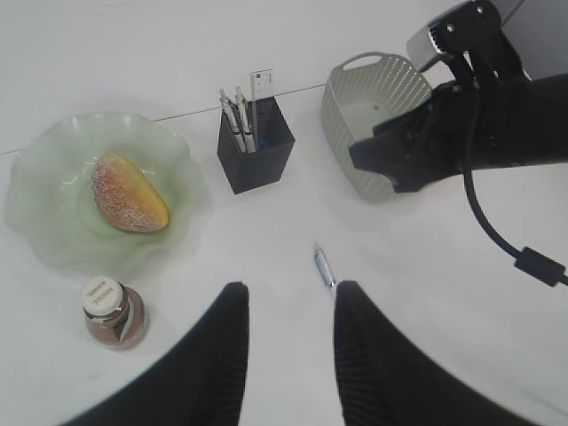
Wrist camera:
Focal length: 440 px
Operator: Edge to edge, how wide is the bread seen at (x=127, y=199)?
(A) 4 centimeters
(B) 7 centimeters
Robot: B
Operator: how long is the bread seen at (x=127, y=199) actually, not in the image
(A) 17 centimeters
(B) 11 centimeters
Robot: B
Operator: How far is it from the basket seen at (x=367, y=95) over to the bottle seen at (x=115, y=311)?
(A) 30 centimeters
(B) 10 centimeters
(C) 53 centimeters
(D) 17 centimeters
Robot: C
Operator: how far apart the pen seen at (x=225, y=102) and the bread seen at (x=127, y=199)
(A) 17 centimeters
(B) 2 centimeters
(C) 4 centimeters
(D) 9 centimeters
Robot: A
